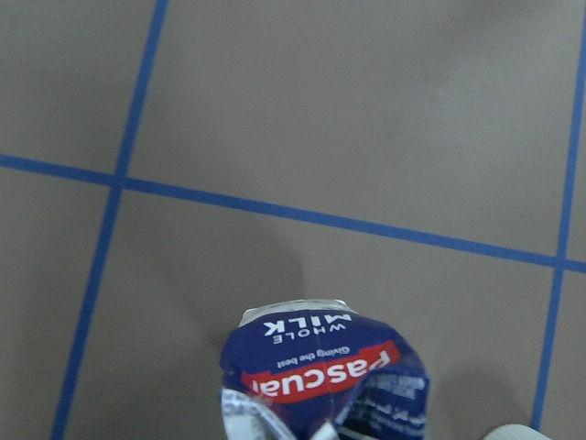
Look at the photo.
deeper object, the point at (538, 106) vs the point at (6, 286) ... point at (538, 106)
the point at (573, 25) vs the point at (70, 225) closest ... point at (70, 225)
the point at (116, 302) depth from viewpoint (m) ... 0.33
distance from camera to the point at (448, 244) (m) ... 0.36
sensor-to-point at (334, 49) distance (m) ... 0.36
